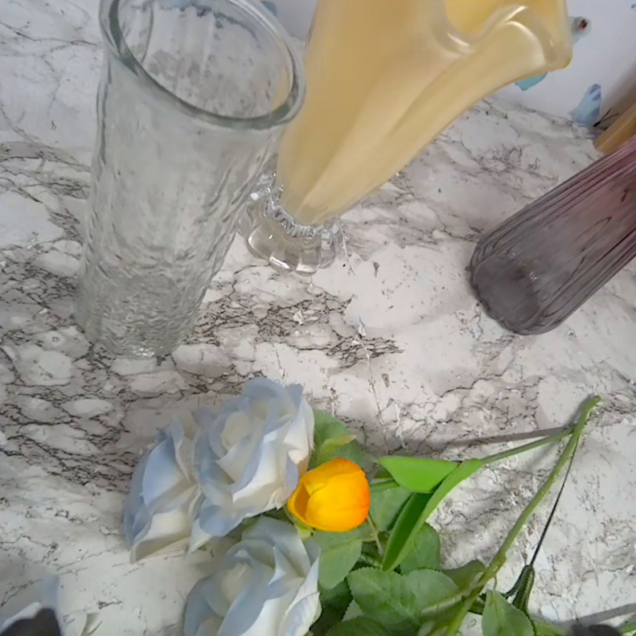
- Sweeping the orange rose at 331,500 farther from the yellow vase: fingers go on which side of the orange rose at 331,500, right or left, in the camera view?
= right
- In which direction, leftward or rightward from the camera, would a sideways sweep of the yellow vase bring it into contact with the orange rose at 331,500?
= leftward
